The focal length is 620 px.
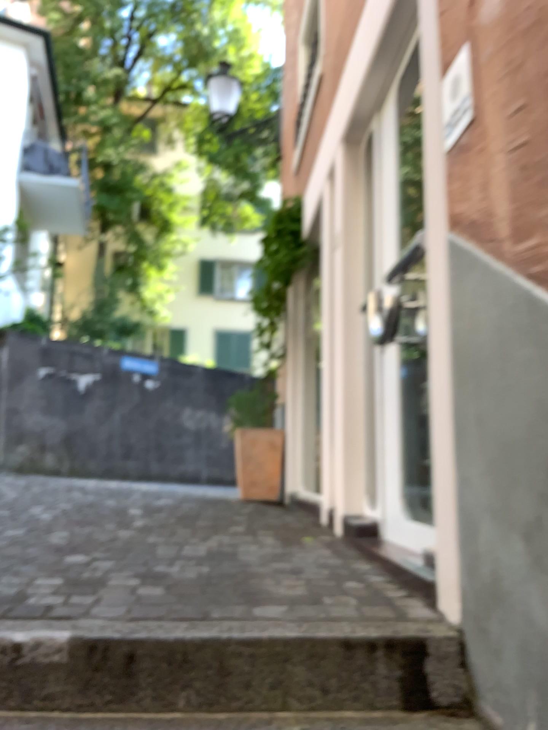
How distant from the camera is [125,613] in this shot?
5.10ft

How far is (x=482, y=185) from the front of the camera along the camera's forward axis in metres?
1.46

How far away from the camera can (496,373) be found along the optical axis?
4.34 ft

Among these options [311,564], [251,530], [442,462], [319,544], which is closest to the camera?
[442,462]

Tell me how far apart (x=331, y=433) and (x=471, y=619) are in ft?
5.84

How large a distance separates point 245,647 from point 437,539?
1.85ft

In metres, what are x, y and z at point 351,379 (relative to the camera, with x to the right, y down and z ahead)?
(0.37, 0.08, 3.08)

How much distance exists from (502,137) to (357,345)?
68.8 inches

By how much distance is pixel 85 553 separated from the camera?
227 centimetres

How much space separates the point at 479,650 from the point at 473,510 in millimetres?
300

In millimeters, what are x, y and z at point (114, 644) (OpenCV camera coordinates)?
(-361, 632, 1399)

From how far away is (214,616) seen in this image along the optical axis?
1539 mm

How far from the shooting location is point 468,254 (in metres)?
1.50

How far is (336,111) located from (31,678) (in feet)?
9.72

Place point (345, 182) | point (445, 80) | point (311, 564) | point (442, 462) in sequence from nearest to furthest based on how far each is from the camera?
point (442, 462)
point (445, 80)
point (311, 564)
point (345, 182)

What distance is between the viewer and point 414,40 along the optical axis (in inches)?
92.9

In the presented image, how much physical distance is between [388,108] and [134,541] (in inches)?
83.4

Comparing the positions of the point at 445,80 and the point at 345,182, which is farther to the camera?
the point at 345,182

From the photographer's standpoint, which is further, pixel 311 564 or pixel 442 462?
pixel 311 564

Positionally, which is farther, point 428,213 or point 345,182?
point 345,182

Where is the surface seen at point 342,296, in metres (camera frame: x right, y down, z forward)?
(0.35, -0.35, 3.24)

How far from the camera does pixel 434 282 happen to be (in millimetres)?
1736

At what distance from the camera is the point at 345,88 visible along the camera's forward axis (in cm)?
309
